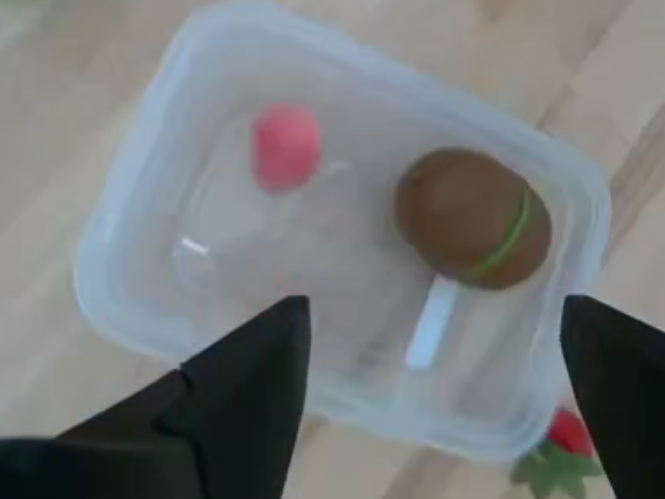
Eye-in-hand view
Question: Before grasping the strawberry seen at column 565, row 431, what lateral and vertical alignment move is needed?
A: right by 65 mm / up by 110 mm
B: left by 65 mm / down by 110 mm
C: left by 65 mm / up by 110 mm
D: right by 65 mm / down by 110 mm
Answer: D

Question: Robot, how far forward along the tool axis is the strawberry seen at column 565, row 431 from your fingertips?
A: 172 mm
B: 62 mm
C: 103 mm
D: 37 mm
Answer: C

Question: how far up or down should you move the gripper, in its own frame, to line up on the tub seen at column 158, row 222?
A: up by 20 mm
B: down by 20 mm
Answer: B

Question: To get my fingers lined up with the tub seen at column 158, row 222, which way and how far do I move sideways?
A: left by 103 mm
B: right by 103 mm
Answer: A

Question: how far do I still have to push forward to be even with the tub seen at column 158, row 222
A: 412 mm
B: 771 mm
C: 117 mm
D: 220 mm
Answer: C

